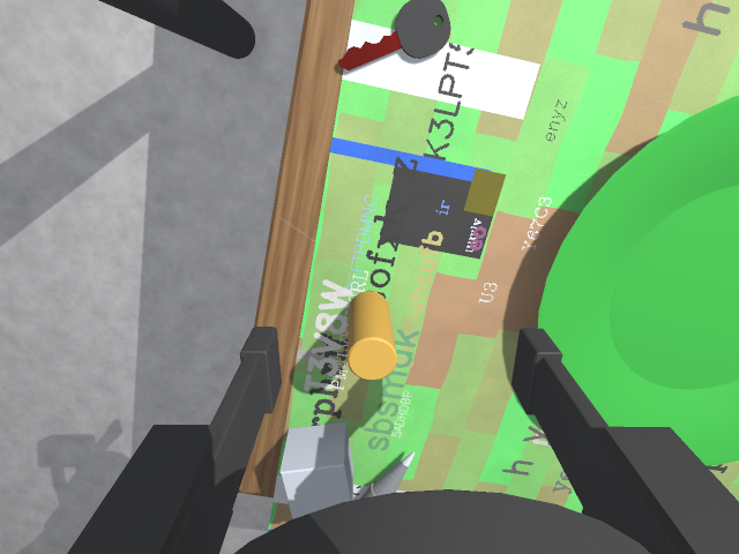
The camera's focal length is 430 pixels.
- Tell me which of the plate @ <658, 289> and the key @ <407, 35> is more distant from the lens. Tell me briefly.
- The plate is deeper.
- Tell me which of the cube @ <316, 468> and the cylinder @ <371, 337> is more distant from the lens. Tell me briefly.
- The cube is deeper.
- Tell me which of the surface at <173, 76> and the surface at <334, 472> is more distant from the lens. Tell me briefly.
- The surface at <173, 76> is deeper.
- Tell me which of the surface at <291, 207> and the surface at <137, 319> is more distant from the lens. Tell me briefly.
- The surface at <137, 319> is deeper.
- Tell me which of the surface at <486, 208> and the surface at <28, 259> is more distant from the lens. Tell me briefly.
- The surface at <28, 259> is deeper.
